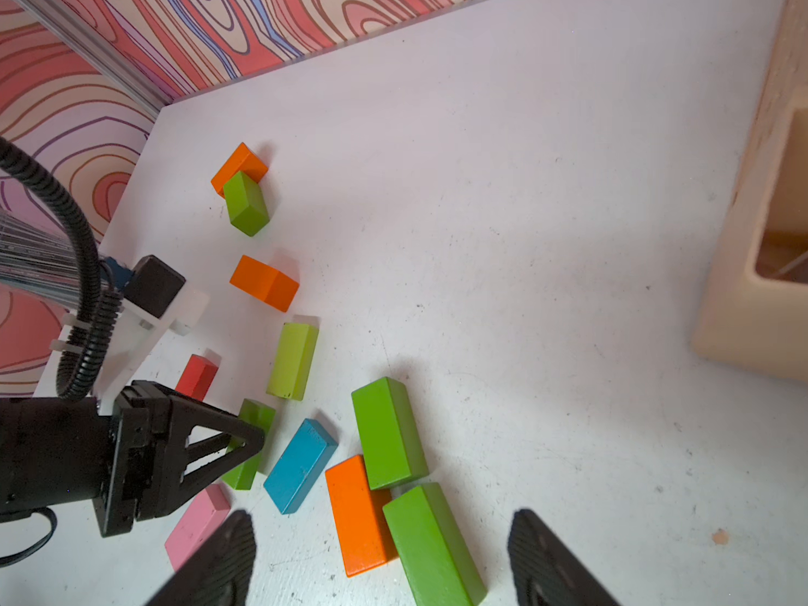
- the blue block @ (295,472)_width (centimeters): 3.3
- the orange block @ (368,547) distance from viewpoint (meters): 0.216
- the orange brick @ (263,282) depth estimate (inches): 13.2
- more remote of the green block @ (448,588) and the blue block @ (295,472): blue block
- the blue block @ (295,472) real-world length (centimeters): 6.4
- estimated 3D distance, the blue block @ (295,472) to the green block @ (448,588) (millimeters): 133
